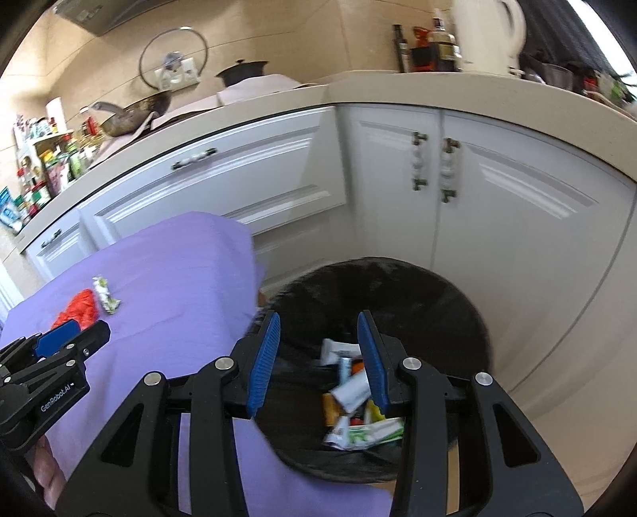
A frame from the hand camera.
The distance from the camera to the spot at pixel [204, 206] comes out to 59.0cm.
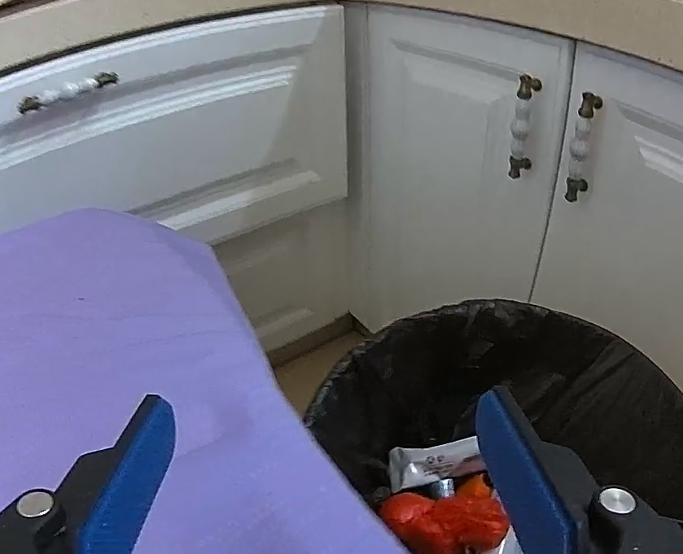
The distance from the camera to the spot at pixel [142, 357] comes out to 23.8cm.
